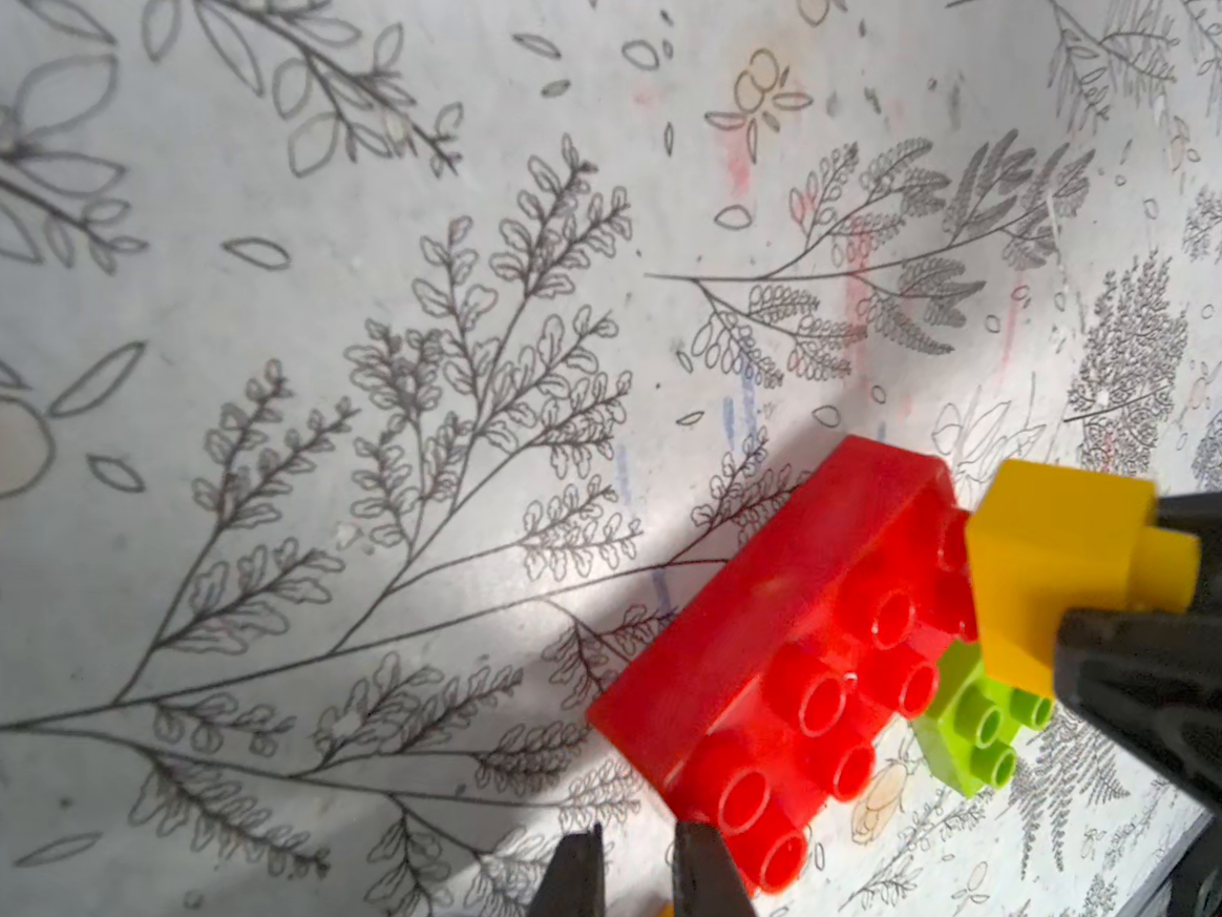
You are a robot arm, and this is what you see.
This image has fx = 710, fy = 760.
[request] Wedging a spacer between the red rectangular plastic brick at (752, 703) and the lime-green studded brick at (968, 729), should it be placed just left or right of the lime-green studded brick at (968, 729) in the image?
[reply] left
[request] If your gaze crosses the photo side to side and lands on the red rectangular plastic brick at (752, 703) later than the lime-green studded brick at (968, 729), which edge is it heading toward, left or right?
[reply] left
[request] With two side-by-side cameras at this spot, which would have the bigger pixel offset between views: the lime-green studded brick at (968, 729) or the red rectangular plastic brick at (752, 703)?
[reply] the red rectangular plastic brick
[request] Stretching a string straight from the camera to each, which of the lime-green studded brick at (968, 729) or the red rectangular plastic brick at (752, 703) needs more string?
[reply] the lime-green studded brick
